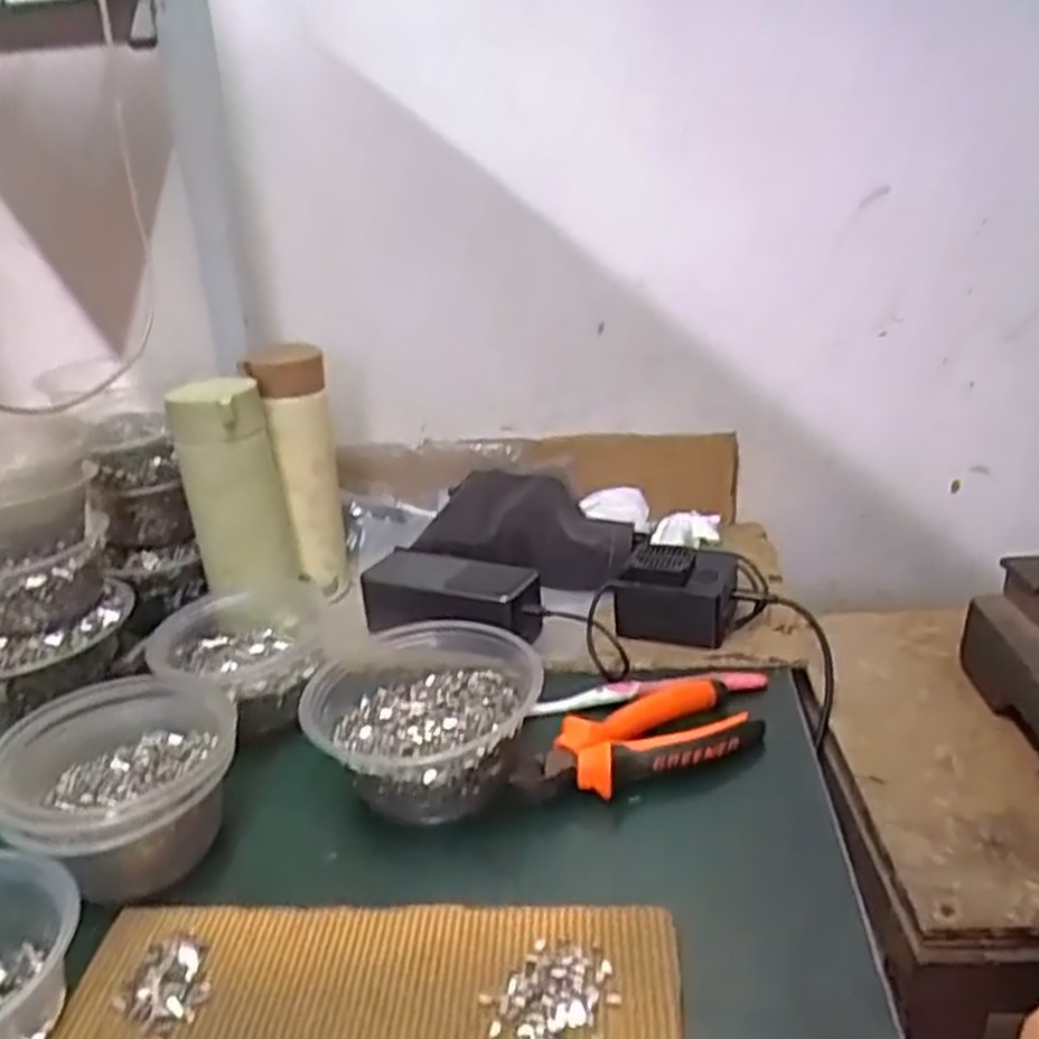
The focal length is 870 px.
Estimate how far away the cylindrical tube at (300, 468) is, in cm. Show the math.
Edge pixels: (273, 344), (347, 590)
Actual size across the view ~ 20.5 cm
Size in pixels = sqrt((347 - 273)**2 + (590 - 344)**2) = 257 px
Depth = focal length * actual size / size in pixels = 870 * 20.5 / 257 = 69.4 cm
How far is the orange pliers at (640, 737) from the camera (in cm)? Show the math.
Edge pixels: (525, 795), (748, 713)
Actual size across the view ~ 14.0 cm
Size in pixels = sqrt((748 - 525)**2 + (795 - 713)**2) = 238 px
Depth = focal length * actual size / size in pixels = 870 * 14.0 / 238 = 51.2 cm
